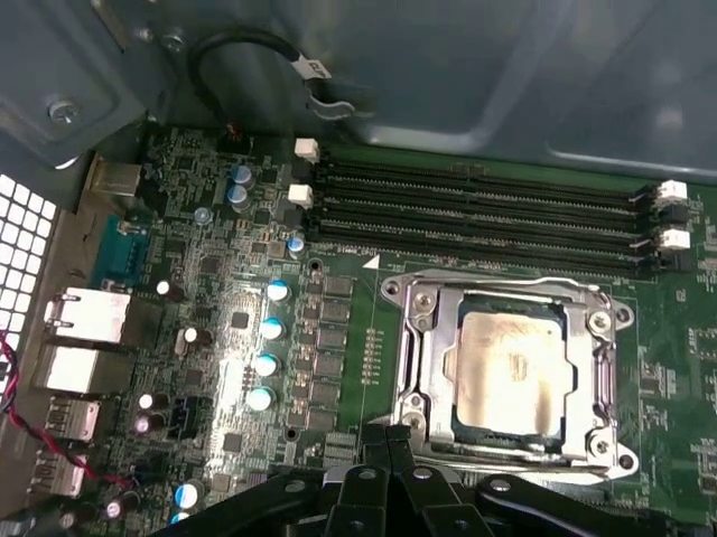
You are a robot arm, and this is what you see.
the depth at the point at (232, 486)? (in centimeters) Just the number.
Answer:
16.3
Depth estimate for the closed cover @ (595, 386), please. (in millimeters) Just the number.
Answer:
167
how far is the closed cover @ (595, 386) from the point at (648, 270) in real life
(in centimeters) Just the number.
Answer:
5.3
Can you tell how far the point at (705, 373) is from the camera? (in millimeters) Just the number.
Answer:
175
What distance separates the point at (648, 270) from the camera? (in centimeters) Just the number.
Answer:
17.7
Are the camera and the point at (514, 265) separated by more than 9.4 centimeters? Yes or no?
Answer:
Yes.
